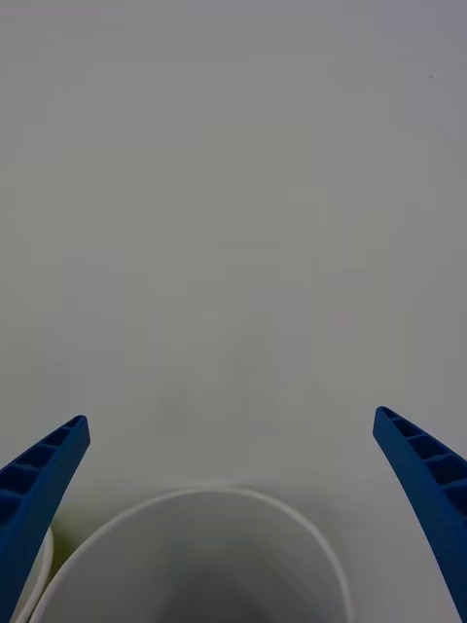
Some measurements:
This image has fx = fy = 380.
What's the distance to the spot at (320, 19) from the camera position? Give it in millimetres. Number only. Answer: 274
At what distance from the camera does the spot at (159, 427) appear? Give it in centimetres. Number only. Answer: 33.4
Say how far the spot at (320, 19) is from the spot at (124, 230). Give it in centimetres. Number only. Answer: 21.1
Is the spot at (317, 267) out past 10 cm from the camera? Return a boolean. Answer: true
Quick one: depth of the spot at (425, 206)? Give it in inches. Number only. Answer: 11.2
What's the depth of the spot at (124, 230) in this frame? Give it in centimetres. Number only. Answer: 29.6
